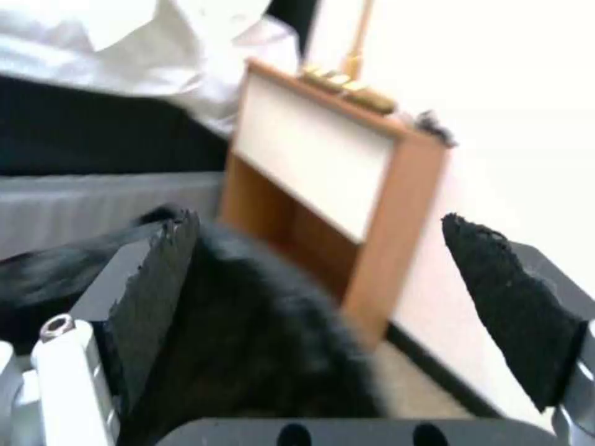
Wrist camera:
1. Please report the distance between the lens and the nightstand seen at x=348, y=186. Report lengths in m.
About 0.537 m.
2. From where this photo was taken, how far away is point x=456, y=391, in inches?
29.4 in, roughly.
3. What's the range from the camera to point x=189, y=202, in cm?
Estimated at 76.3 cm.
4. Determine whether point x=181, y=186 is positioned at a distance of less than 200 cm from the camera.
Yes.
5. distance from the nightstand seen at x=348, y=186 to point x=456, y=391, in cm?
Around 52.1 cm.
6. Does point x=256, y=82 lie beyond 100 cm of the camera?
No.
